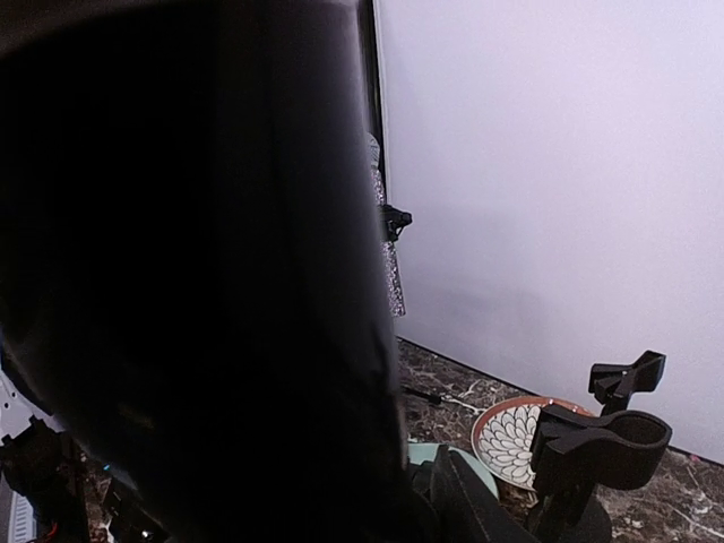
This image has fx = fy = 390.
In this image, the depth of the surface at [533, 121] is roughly 54.5 centimeters.
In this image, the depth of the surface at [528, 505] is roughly 38.8 centimeters.
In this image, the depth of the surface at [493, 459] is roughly 46.2 centimeters.
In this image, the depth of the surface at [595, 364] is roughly 29.1 centimeters.
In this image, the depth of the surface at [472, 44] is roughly 58.9 centimeters.
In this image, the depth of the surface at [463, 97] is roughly 64.1 centimeters.
